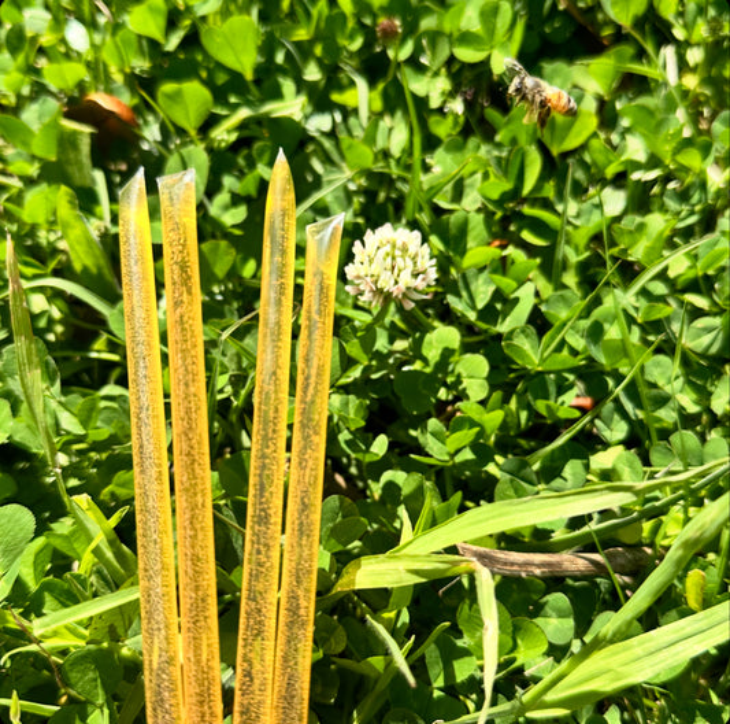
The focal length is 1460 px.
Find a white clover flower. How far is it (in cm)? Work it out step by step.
Location: (391, 266)
Endpoints: (345, 272), (434, 262)
Apparent size = √((434 - 345)² + (272 - 262)²) = 90 px
Actual size ≈ 2.1 cm
Depth = focal length × actual size / apparent size = 1460 × 2.1 / 90 = 34.1 cm
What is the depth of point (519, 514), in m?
0.293
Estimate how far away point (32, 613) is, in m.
0.305
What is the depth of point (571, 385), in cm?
34.3
